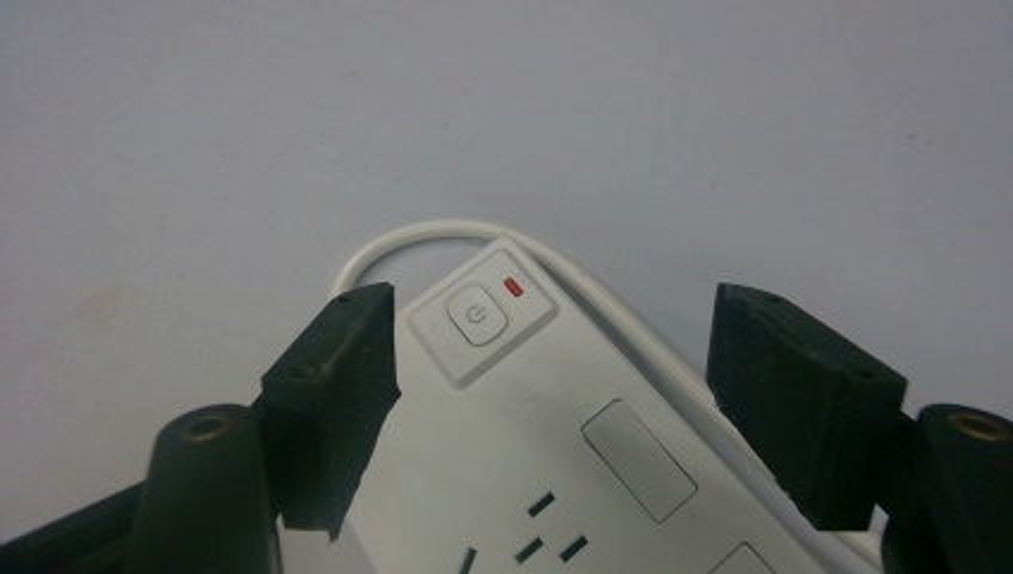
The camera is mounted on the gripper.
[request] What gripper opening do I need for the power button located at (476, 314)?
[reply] about 0.7 inches
